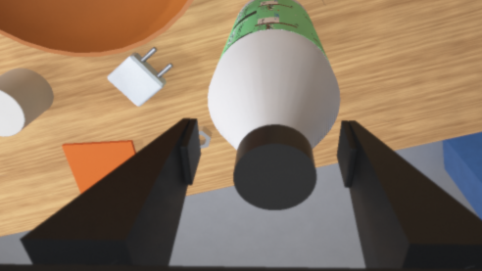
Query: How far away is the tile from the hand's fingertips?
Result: The gap from the gripper tips to the tile is around 0.288 m.
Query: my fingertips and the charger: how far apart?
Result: The charger sits 0.208 m from the gripper's fingertips.
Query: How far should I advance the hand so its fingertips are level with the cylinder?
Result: The forward distance from the fingertips along the gripper's pointing direction to the cylinder is 0.134 m.
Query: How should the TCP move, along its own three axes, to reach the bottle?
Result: I can touch the bottle with my fingertips by moving 0.002 m right, 0.007 m up and 0.016 m forward.
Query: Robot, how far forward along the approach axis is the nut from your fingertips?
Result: The fingertips would come level with the nut after a forward move of 0.164 m.
